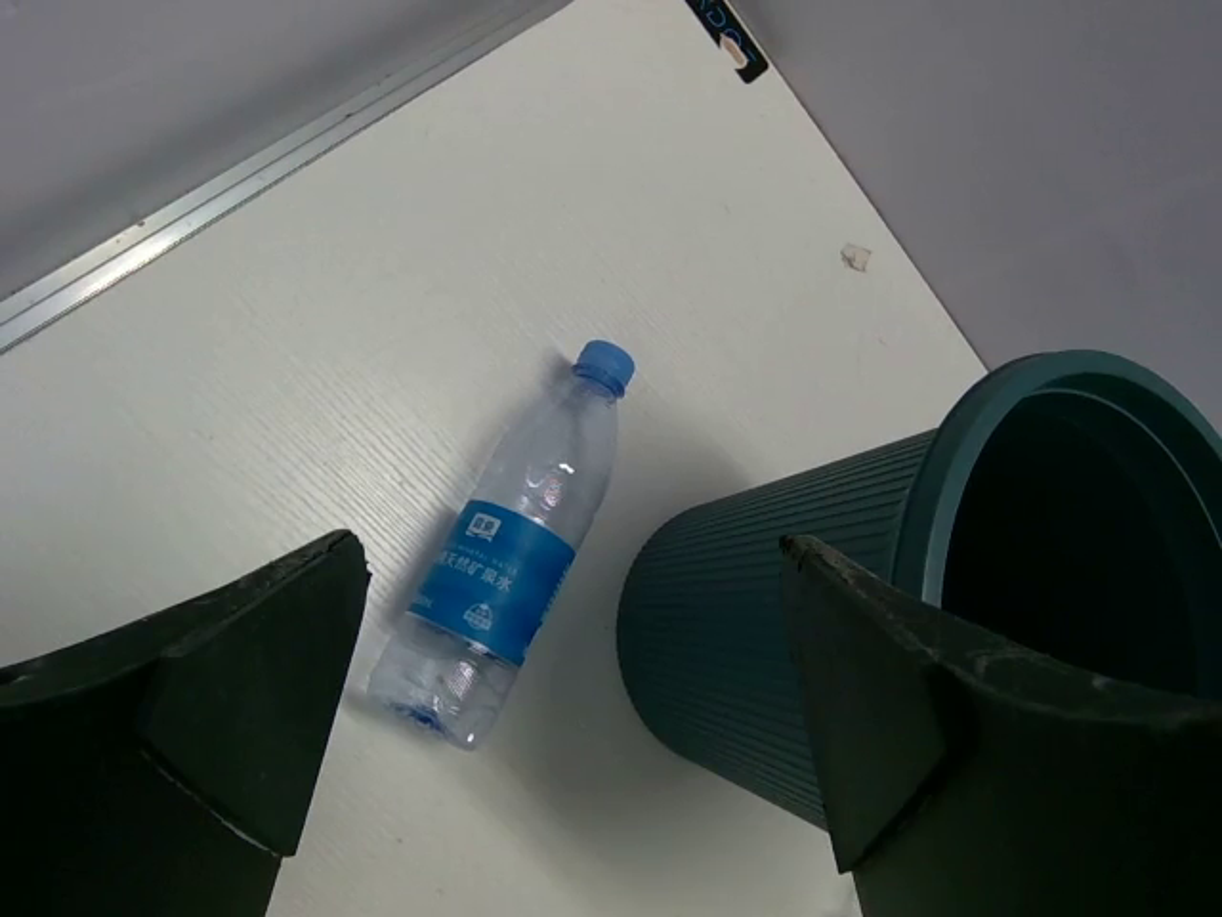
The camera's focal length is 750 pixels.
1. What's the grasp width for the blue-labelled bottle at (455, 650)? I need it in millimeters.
Around 59 millimeters across.
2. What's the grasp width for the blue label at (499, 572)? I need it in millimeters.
Around 58 millimeters across.
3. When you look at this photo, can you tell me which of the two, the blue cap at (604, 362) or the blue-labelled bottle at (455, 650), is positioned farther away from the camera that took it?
The blue cap is further.
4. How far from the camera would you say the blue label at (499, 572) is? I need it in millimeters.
It's 352 millimeters away.
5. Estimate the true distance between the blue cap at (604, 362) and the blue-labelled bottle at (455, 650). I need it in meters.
Around 0.172 meters.
